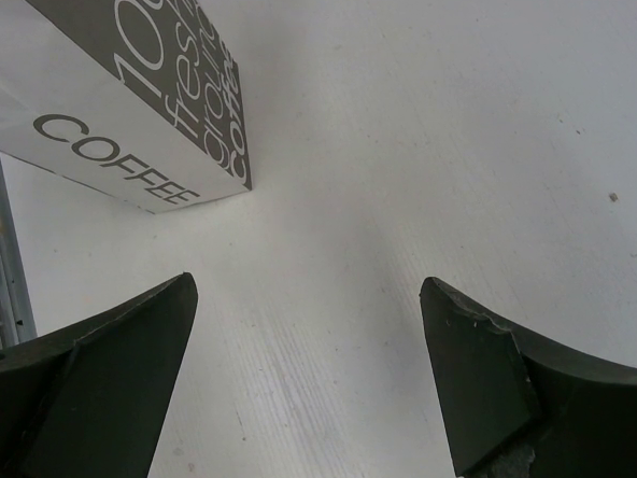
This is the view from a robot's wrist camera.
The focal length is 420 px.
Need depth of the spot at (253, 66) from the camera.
387 millimetres
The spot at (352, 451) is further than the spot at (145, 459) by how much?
191 millimetres
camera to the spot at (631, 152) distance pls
304 millimetres
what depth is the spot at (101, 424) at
89 millimetres
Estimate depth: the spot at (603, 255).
294 millimetres
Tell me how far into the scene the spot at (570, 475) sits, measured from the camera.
65 millimetres
